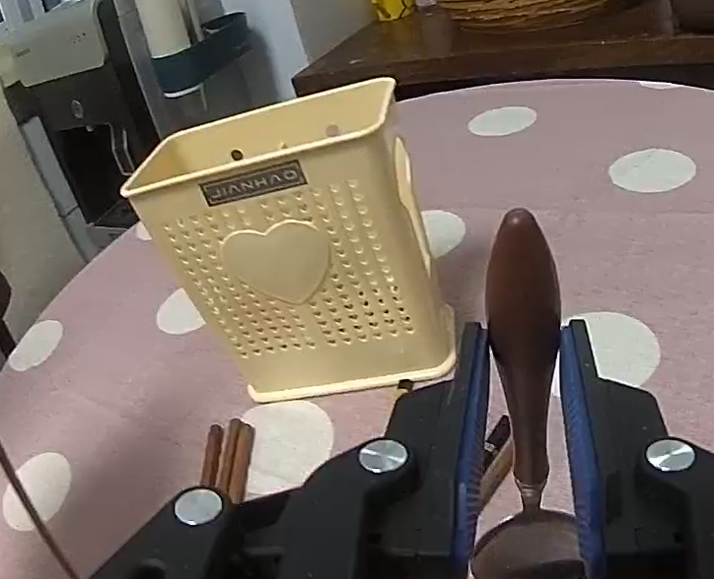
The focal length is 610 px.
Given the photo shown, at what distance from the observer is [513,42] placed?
0.770 metres

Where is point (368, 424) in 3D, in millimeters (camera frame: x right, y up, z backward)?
(4, -75, -332)

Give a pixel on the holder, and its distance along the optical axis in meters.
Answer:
[301, 250], 0.295 meters

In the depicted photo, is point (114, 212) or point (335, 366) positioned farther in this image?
point (114, 212)

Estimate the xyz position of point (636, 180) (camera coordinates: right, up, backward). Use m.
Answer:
(0.212, 0.081, -0.422)

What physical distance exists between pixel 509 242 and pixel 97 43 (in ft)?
2.963

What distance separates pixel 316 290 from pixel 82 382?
259 mm

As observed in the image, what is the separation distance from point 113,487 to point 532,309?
0.330 meters

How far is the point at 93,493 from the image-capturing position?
353 mm

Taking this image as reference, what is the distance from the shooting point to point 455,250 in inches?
17.02

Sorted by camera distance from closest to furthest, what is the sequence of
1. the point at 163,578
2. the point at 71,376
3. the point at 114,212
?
the point at 163,578 < the point at 71,376 < the point at 114,212

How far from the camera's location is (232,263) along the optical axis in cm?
30.5

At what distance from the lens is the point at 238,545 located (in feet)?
0.246

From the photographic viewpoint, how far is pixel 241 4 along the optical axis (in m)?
0.997

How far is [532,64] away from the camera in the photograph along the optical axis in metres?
0.747

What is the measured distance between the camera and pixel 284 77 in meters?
1.057

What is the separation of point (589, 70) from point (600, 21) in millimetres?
94

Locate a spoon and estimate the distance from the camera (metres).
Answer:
(523, 329), 0.117 metres

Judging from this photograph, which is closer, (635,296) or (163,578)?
(163,578)
